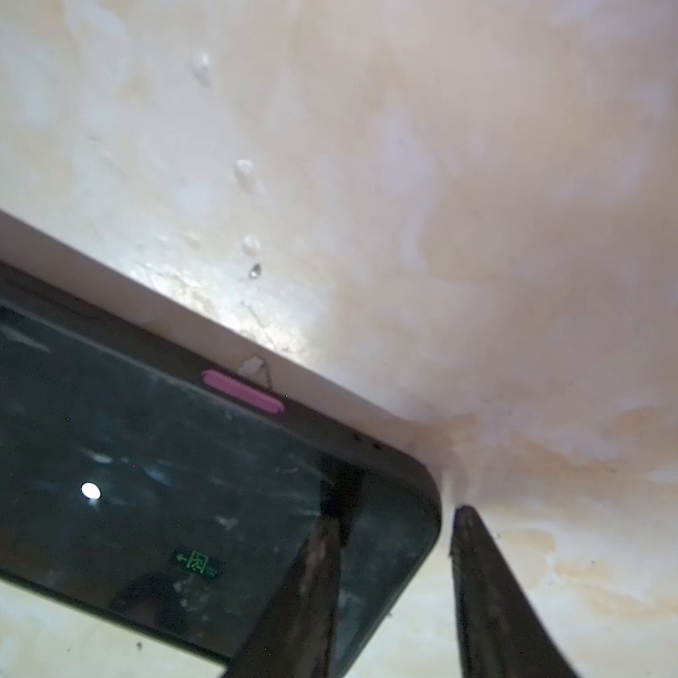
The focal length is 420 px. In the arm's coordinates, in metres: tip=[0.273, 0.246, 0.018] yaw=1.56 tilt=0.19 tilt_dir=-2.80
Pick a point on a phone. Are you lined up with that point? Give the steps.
Phone: at (29, 437)
Going straight down, the gripper lands at: (387, 532)
Offset right in the picture ≈ -0.076 m
Offset up in the picture ≈ 0.022 m
Picture right, in the arm's axes = (cos(yaw), sin(yaw)) = (cos(1.56), sin(1.56)) = (0.011, 1.000)
Picture up, in the arm's axes = (-sin(yaw), cos(yaw)) = (-1.000, 0.011)
Move = offset right * picture right + offset up * picture up = -0.076 * (0.011, 1.000) + 0.022 * (-1.000, 0.011) = (-0.023, -0.076) m
Target = tip + move = (0.273, 0.246) + (-0.023, -0.076) = (0.250, 0.170) m
Distance to move = sqrt((-0.023)^2 + (-0.076)^2) = 0.079 m
Lined up (within 0.02 m)? 0.079 >= 0.02, so no
